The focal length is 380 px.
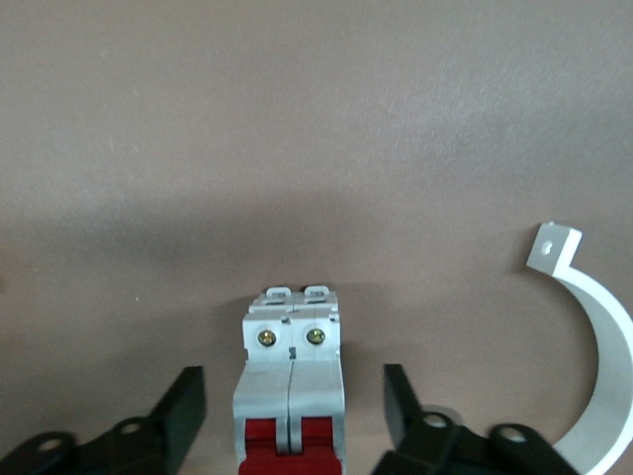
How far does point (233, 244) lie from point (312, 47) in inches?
3.66

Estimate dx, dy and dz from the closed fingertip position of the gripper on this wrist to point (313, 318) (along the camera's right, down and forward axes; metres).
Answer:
(0.009, -0.031, -0.023)

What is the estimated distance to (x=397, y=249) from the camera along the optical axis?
17.6cm

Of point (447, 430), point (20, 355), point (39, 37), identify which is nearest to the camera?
point (447, 430)

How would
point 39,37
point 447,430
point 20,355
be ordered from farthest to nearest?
point 20,355
point 39,37
point 447,430

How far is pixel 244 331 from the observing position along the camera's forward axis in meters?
0.140

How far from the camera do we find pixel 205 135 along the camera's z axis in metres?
0.168

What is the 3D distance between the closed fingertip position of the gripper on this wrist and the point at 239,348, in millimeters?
34

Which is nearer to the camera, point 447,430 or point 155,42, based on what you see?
point 447,430

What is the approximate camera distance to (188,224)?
0.174 meters

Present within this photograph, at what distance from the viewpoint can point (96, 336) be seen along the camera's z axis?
18.2 centimetres

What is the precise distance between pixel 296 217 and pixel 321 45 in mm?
75

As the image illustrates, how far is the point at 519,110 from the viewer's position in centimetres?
16.6

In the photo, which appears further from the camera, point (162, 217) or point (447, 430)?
point (162, 217)

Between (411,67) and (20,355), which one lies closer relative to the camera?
(411,67)

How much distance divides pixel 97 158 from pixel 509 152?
0.603 feet

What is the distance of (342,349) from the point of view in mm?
183

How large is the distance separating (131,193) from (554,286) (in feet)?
0.654

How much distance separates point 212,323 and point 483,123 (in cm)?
15.3

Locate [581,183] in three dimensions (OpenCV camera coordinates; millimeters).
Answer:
(118, -25, 171)

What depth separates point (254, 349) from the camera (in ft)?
0.458

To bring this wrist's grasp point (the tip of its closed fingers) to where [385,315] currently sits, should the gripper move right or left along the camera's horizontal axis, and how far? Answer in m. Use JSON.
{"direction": "right", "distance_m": 0.042}

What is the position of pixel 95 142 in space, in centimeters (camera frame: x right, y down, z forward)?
(-9.9, -4.3, 16.9)

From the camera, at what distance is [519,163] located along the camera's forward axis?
17.0cm

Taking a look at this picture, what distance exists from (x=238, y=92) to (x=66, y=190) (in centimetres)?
9.0

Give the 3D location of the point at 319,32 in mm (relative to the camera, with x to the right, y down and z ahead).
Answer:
(0, -88, 161)

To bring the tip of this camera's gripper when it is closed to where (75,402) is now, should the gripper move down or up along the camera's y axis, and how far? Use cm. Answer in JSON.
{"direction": "down", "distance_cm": 2.1}
